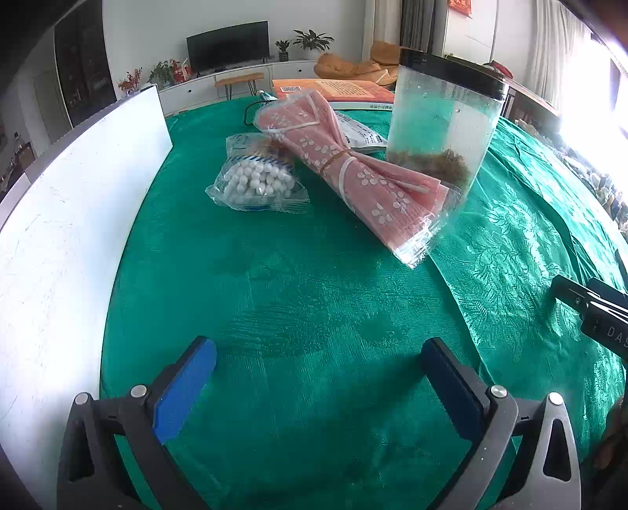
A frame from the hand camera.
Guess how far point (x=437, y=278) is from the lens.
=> ~138 mm.
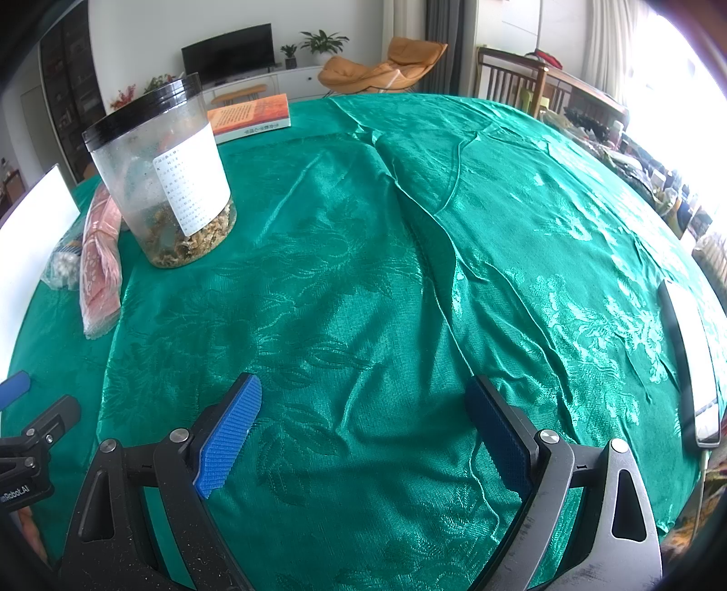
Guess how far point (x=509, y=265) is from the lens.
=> ~156 mm.
